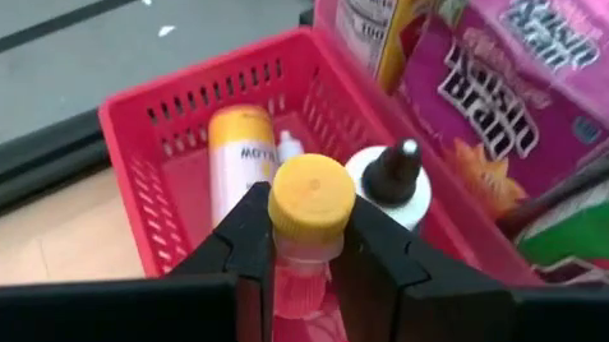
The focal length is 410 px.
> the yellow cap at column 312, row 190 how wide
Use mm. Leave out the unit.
16
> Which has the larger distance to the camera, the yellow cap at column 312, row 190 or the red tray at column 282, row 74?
red tray
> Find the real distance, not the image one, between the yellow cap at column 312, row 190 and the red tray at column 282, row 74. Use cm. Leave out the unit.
14.7
